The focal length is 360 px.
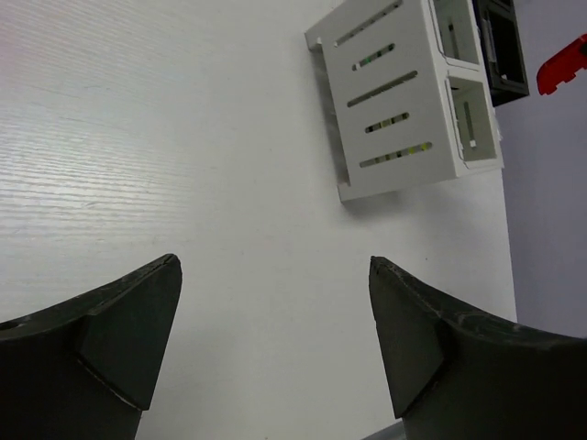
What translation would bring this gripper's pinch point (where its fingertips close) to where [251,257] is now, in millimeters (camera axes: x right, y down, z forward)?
(-25, 13, 166)

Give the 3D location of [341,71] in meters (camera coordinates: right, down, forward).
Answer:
(0.055, -0.153, 0.361)

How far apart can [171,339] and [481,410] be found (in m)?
0.239

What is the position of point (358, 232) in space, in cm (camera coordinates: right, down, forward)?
(8.0, 1.0, 40.5)

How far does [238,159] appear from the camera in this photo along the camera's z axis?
31.9cm

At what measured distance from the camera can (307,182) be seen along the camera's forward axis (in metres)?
0.366

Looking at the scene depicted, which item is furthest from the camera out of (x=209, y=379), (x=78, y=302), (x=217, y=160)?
(x=217, y=160)

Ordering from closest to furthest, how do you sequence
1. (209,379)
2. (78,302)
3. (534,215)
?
1. (78,302)
2. (209,379)
3. (534,215)

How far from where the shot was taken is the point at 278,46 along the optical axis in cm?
36.2

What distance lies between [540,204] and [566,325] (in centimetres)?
22.1

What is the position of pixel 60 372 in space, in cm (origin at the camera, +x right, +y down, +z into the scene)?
(-4.6, 3.0, 7.2)

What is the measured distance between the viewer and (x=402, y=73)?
0.313 m

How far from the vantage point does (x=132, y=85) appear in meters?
0.267

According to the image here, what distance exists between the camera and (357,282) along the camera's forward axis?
39.6cm

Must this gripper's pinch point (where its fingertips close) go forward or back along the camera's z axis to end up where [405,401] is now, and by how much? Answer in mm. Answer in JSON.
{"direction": "back", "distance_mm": 47}

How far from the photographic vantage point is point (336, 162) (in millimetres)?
395

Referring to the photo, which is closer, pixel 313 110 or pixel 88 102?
pixel 88 102

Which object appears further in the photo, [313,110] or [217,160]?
[313,110]

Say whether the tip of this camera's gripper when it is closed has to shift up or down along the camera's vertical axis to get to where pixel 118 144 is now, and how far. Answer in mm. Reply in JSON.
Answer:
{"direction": "up", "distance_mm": 74}

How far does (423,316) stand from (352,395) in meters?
0.326

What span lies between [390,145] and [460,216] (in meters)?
0.289

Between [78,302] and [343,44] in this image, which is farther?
[343,44]

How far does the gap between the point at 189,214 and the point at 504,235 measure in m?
0.605

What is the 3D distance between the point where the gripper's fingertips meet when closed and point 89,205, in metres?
0.160

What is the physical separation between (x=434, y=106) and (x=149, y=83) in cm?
22.9

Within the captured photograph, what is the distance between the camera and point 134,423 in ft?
0.351

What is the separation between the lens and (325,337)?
1.173 feet
